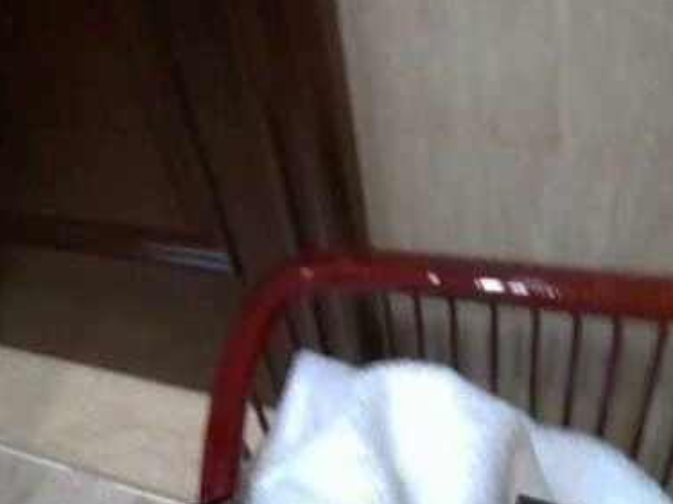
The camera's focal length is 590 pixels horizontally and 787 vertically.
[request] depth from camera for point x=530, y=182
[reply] around 34.2 centimetres
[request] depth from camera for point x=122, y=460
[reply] around 78.0 centimetres
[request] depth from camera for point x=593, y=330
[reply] around 29.8 centimetres
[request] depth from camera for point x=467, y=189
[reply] around 36.2 centimetres
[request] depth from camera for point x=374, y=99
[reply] around 35.6 centimetres
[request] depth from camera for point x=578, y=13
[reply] around 28.2 centimetres
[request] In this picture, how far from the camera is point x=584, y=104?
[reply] around 30.5 centimetres
